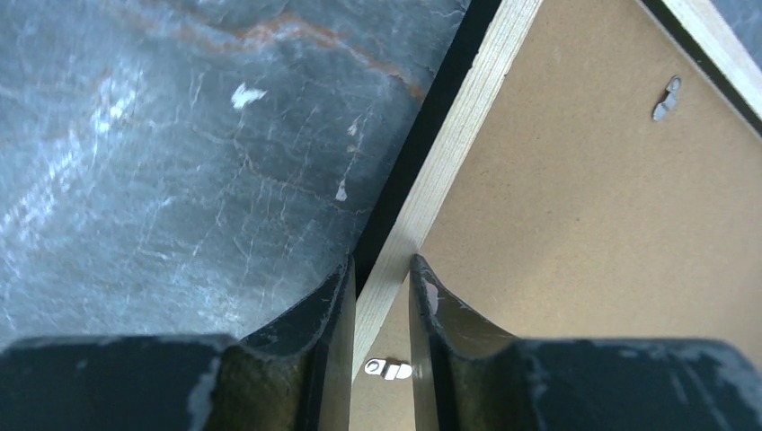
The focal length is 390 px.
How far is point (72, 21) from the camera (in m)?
0.106
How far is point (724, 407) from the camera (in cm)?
3.0
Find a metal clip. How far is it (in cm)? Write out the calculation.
Location: (665, 105)
Edges: (657, 120), (680, 78)
Size in the image = sqrt((680 - 657)^2 + (120 - 78)^2) = 48 px
Physical size: about 2.2 cm
Depth = focal length * physical size / size in the image = 390 * 2.2 / 48 = 17.9 cm
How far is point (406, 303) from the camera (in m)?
0.171
